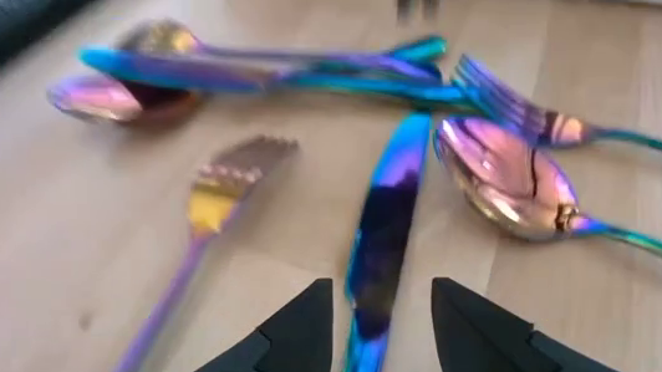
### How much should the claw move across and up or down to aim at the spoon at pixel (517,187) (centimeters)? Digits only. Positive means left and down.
[-5.0, -1.9]

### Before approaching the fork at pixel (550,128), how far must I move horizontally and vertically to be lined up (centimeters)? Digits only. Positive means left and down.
[-7.7, -3.6]

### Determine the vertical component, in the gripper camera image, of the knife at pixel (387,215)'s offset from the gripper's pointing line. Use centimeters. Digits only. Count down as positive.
-0.7

